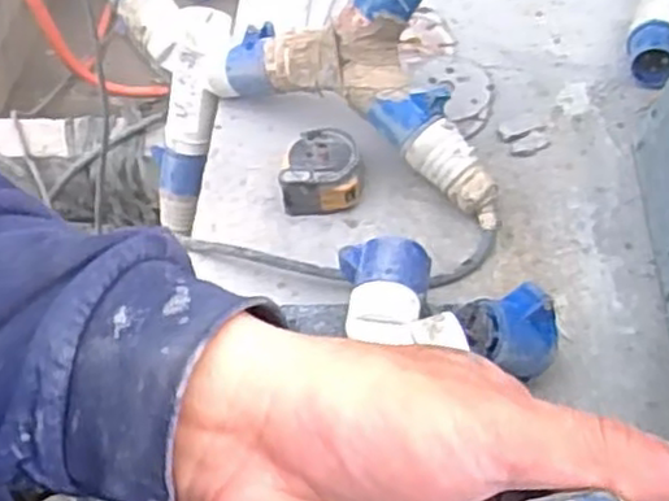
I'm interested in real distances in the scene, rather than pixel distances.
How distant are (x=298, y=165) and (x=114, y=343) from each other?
0.498m

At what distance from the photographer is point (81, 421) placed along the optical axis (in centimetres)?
24.2

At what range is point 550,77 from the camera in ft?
2.632

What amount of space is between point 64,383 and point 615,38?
0.712m

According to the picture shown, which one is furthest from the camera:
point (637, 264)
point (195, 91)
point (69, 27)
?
point (69, 27)

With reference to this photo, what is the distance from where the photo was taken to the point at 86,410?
0.241 meters

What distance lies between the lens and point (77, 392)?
0.242m

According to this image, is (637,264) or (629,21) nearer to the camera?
(637,264)

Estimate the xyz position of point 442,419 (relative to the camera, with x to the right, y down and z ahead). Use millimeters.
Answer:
(27, 42, 212)

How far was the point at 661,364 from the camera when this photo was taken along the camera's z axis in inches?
23.99

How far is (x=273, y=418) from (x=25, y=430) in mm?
81

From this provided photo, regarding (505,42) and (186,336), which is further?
(505,42)

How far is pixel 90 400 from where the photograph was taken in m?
0.240

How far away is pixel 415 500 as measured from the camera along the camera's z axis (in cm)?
21.5

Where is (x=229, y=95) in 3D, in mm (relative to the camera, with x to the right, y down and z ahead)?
(-100, -148, 816)

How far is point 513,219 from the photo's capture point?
2.309ft

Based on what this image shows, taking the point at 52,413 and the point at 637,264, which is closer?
the point at 52,413

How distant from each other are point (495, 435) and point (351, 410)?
0.118 ft

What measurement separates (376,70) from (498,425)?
1.715 ft

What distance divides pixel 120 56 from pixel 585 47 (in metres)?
1.377

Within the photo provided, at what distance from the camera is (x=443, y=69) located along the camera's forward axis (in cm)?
80.6

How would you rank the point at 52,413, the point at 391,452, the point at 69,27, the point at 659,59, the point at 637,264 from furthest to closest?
the point at 69,27, the point at 659,59, the point at 637,264, the point at 52,413, the point at 391,452

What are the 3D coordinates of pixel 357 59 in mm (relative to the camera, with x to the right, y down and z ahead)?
(19, -157, 703)
